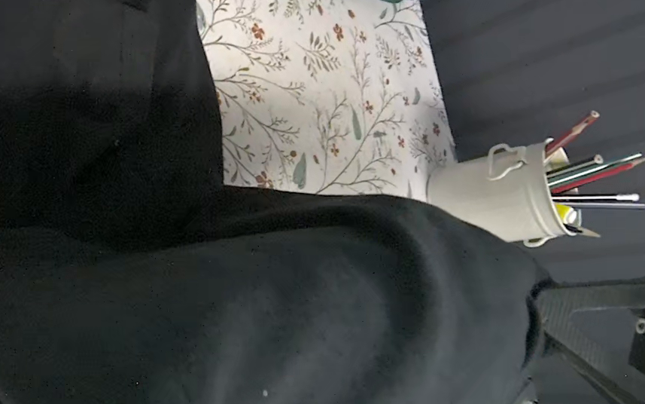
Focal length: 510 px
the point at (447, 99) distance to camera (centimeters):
76.4
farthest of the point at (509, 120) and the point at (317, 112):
point at (509, 120)
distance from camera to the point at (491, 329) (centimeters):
19.0
